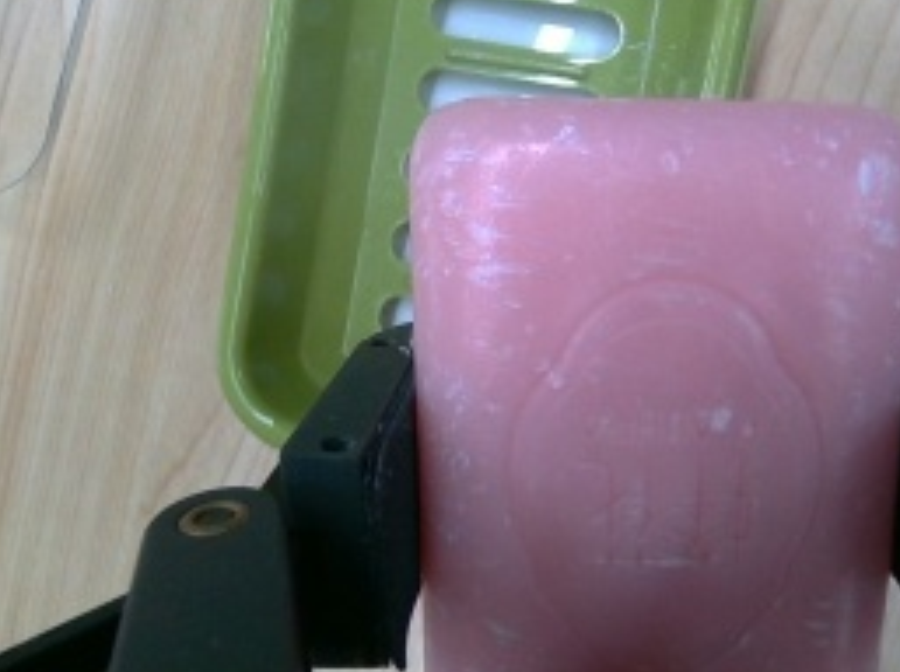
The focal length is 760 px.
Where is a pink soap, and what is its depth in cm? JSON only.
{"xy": [667, 243], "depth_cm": 6.6}
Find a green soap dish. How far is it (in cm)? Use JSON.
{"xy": [411, 26], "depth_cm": 16.8}
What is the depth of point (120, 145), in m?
0.19
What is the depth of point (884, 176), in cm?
6.5
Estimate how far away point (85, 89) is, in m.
0.19
